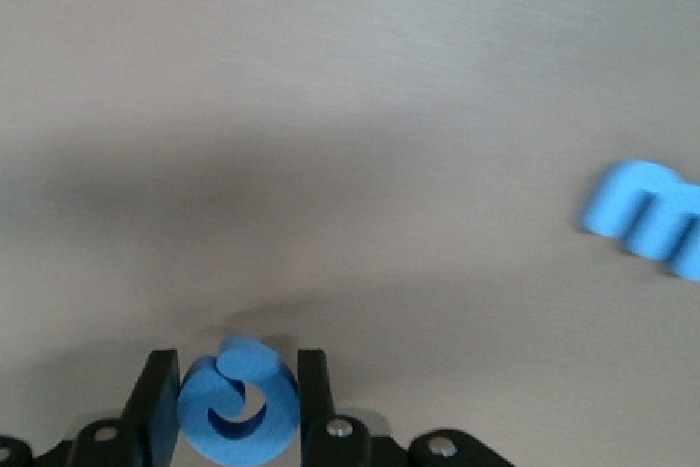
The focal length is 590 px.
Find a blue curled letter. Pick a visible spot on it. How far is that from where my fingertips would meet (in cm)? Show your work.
Where the fingertips would meet: at (236, 381), depth ≈ 16.4 cm
Blue curled letter: at (213, 388), depth ≈ 14.9 cm
Forward = object depth - fingertip depth = 14.9 - 16.4 = -1.5 cm
Right of the fingertips ≈ -0.5 cm
Down from the fingertips ≈ -0.3 cm
Total distance = sqrt(forward^2 + right^2 + down^2) = sqrt((-1.5)^2 + (-0.5)^2 + (-0.3)^2) = 1.6 cm
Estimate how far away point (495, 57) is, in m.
0.163
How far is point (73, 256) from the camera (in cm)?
17.4
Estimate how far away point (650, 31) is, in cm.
16.0
